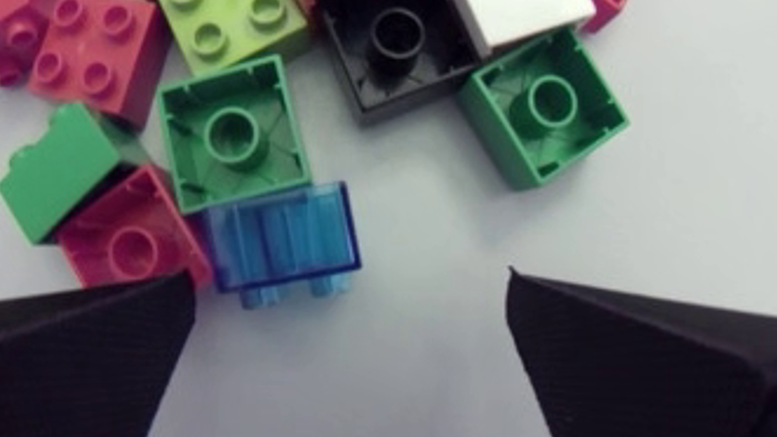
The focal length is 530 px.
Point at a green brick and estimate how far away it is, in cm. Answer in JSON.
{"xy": [238, 156], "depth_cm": 12.0}
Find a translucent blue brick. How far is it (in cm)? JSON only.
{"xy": [280, 233], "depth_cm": 11.1}
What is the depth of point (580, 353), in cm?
7.6
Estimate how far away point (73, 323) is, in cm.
6.3
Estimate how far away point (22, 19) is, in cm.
12.2
